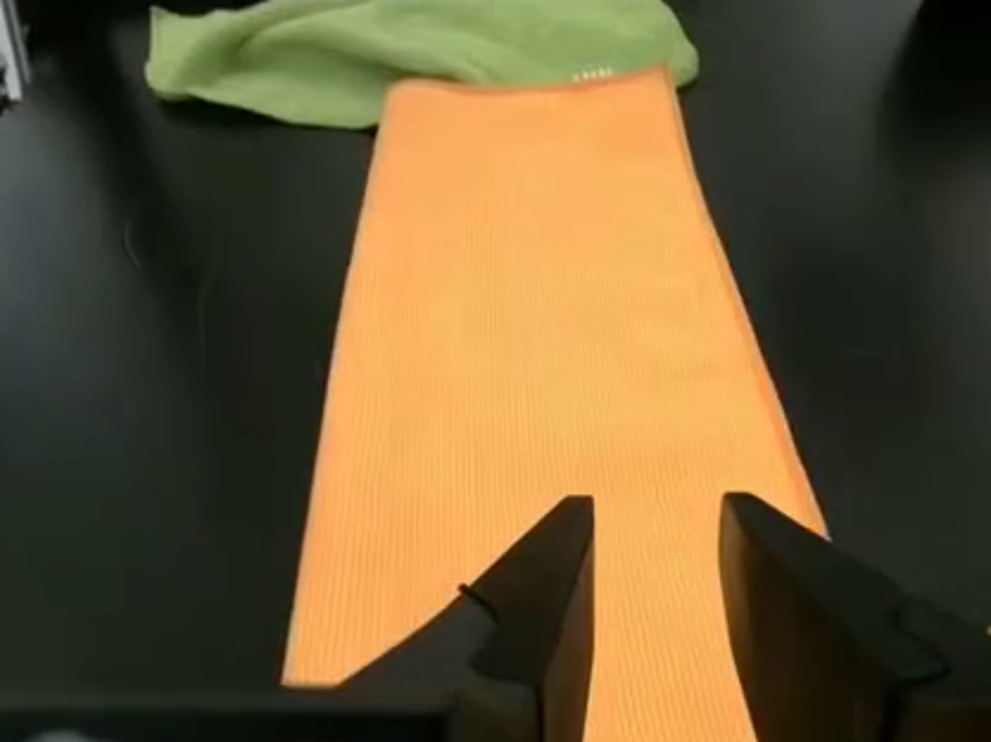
[request] How far are you from the lime green towel seen at x=412, y=48? Measure from the fingertips.
[reply] 37.4 cm
[request] Is the orange towel seen at x=519, y=341 within a radius of 10 cm around the gripper fingertips? (Y/N)
[reply] N
